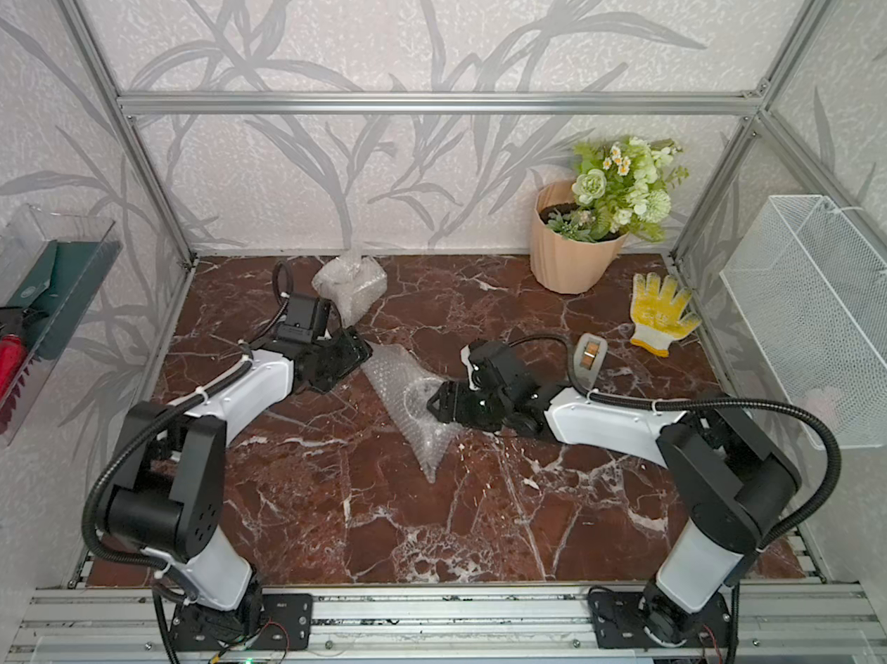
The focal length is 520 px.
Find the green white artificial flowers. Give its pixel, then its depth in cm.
(621, 187), 96.7 cm
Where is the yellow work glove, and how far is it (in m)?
(656, 313), 1.110 m
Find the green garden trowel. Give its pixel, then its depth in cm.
(64, 278), 76.1 cm
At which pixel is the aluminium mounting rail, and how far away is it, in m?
(520, 623), 0.762 m
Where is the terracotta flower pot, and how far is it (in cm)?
(553, 253), 105.2 cm
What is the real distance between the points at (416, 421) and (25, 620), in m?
0.645
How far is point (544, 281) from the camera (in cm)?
114.4
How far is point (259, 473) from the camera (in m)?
0.898
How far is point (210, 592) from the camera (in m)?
0.586
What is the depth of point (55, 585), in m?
0.823
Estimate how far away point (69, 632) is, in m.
0.755
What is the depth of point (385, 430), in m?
0.948
